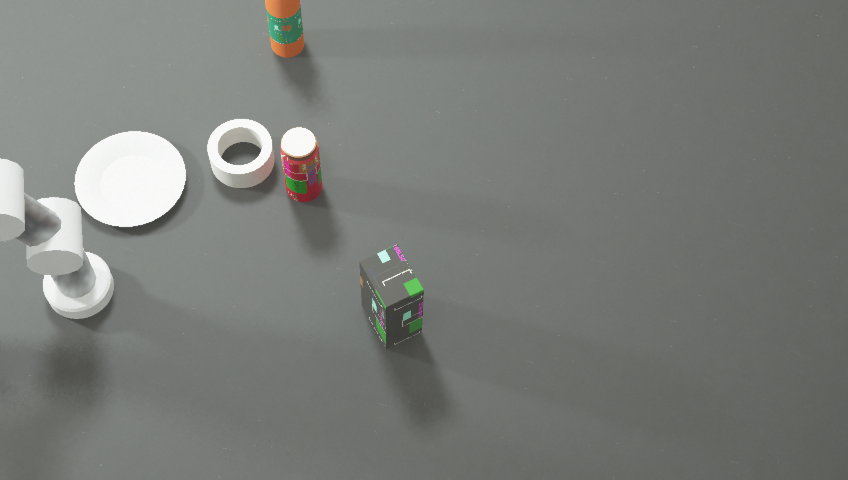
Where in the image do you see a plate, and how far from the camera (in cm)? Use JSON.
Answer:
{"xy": [130, 179], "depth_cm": 218.6}

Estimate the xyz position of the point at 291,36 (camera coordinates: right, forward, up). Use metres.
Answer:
(-0.233, 2.262, 0.359)

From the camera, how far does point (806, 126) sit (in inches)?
89.34

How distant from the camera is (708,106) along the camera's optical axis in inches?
89.93

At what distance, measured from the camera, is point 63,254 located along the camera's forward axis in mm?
1889

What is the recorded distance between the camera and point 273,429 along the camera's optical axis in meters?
1.991

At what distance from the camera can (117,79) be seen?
2284 mm

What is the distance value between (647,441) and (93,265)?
926 mm

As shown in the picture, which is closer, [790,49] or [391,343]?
[391,343]

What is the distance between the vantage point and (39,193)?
2174 mm

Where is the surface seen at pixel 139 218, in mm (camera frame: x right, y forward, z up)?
(-474, 2141, 36)

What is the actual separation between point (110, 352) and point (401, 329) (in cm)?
46.6

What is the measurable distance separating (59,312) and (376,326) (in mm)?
509

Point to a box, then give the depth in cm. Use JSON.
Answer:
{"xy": [391, 296], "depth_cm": 192.2}

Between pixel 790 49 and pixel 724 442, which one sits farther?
pixel 790 49

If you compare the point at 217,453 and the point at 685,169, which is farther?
the point at 685,169

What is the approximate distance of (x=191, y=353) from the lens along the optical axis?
204.6 centimetres

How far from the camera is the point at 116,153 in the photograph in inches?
86.78

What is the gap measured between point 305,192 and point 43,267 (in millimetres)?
450
